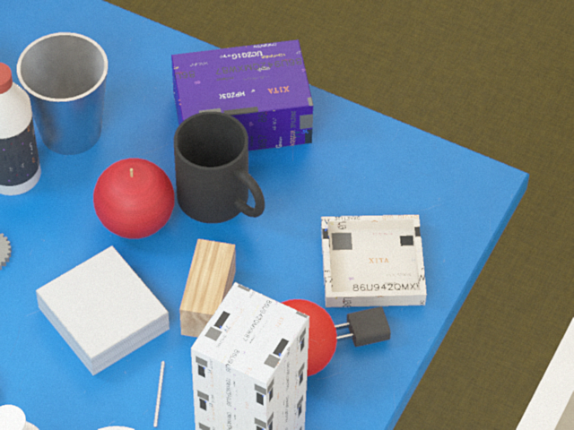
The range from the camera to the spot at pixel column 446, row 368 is 246 centimetres.
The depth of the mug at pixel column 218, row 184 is 180 centimetres.
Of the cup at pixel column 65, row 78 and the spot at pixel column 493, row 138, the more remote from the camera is the spot at pixel column 493, row 138.
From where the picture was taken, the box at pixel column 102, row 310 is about 175 centimetres away.
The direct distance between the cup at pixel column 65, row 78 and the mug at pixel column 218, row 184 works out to 22 centimetres.
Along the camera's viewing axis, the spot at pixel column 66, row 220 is 185 centimetres out.
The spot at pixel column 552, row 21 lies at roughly 283 centimetres from the camera.
